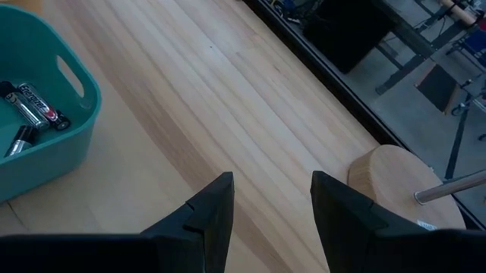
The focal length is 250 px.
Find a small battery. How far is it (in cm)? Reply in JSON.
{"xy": [58, 120], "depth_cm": 17.8}
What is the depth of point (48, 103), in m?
0.18
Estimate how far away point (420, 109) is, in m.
2.54
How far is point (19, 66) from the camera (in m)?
0.18
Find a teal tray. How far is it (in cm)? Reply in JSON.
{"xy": [34, 48], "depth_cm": 16.6}
